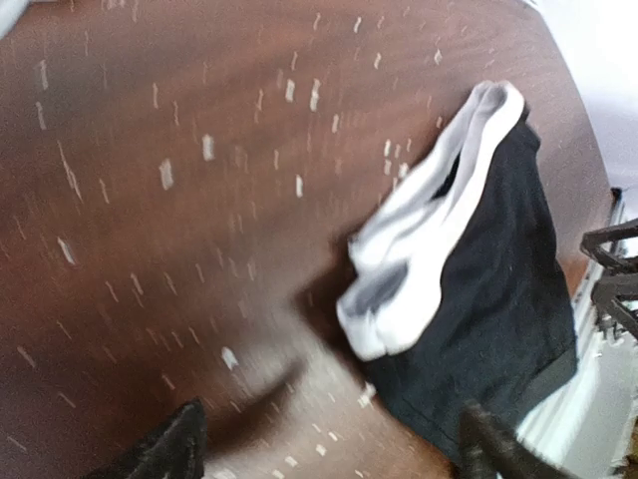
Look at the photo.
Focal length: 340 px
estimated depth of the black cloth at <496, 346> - 18 cm
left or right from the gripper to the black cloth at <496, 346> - Right
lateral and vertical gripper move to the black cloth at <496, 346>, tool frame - 10 cm to the right and 4 cm down
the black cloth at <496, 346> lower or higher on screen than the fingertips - Higher
